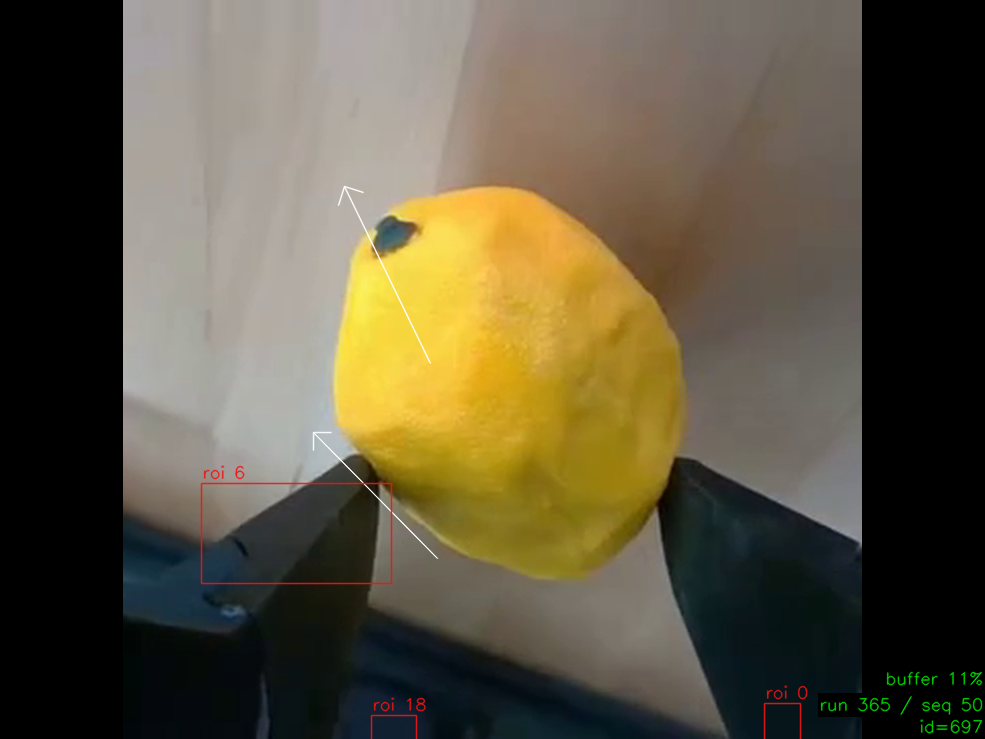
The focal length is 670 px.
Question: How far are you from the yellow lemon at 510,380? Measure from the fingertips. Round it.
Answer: 3 cm

